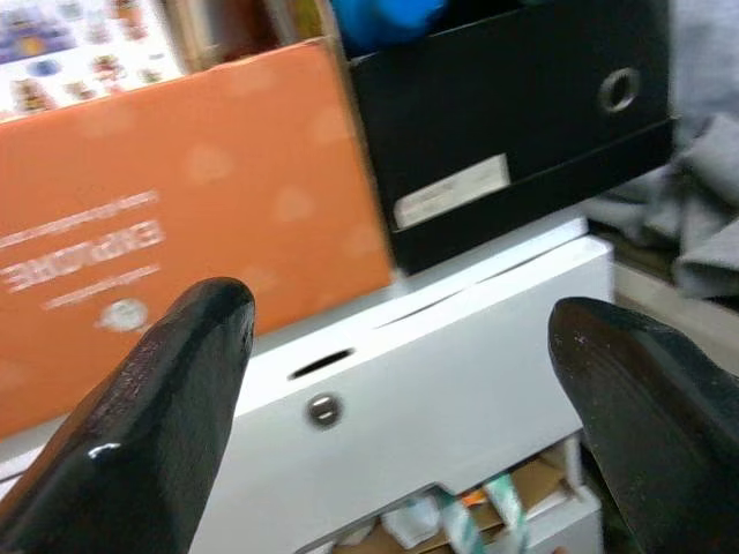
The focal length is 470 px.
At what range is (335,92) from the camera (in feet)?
0.727

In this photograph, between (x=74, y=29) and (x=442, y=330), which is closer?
(x=74, y=29)

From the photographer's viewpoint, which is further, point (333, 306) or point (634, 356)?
point (333, 306)

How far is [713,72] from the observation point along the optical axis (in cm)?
30.9

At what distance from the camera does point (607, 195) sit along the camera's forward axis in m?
0.316

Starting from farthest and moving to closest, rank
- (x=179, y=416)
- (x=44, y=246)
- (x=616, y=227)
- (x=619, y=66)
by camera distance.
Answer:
(x=616, y=227) > (x=619, y=66) > (x=44, y=246) > (x=179, y=416)

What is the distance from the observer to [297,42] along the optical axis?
222 mm

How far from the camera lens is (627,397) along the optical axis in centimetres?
7.3

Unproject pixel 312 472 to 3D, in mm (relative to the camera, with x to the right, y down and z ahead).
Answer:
(-38, 122, 291)

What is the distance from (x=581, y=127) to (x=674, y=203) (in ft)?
0.267

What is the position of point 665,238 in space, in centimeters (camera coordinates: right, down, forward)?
(18.5, -2.4, 29.6)

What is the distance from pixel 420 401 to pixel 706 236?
0.625 feet

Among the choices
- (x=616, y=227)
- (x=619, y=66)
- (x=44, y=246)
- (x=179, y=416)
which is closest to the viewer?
(x=179, y=416)

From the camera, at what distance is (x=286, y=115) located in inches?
8.64

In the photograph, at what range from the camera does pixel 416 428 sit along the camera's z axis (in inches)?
11.86

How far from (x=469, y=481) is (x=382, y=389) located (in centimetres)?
11.8

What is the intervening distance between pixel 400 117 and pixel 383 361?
0.135 m

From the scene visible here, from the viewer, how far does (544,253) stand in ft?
0.977

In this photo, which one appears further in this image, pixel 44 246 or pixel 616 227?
pixel 616 227

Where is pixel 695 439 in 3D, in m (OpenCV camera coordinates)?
(0.041, 0.021, 0.060)

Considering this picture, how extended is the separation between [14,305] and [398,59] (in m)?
0.211

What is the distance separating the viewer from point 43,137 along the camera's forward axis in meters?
0.194

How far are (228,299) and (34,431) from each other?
0.751 feet
